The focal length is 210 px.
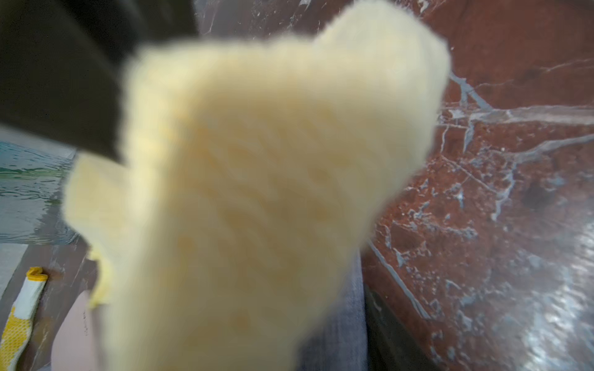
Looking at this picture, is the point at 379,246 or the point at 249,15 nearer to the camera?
the point at 379,246

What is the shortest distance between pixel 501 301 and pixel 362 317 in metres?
0.055

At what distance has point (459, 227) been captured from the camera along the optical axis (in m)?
0.093

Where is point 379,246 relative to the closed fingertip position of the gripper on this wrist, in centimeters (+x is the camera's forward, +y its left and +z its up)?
(1.2, -4.3, 2.1)

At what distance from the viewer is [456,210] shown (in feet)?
0.311

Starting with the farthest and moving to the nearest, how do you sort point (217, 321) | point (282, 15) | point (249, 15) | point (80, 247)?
point (80, 247), point (249, 15), point (282, 15), point (217, 321)

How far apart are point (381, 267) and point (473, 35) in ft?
0.412

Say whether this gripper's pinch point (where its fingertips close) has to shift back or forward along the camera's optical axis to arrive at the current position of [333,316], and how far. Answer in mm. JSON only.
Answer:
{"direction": "back", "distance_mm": 22}

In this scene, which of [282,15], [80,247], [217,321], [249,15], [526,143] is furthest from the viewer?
[80,247]

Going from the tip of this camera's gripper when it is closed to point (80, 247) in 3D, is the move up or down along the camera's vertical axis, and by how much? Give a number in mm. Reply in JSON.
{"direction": "down", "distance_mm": 34}

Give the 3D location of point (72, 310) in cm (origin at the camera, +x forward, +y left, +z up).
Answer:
(19.5, 21.0, -11.1)

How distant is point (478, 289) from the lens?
0.084 metres

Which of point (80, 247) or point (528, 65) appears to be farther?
point (80, 247)

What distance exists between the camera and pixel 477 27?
111 millimetres

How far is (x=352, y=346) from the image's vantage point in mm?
70

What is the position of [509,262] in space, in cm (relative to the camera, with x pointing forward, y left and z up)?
(8.2, -8.4, -2.9)

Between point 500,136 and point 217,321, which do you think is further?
point 500,136

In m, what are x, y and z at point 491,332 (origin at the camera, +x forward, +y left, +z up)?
(0.079, -0.075, -0.053)

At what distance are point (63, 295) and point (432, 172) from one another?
0.449 meters

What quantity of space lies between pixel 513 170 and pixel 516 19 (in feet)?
0.244

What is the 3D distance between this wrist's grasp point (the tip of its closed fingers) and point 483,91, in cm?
13.1

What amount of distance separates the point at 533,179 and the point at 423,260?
0.174 ft

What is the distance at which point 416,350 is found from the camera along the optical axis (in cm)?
6.2

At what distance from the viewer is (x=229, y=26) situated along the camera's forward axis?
0.251 meters

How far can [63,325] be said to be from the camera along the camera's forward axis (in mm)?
195

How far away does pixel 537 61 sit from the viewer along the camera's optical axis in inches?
3.73
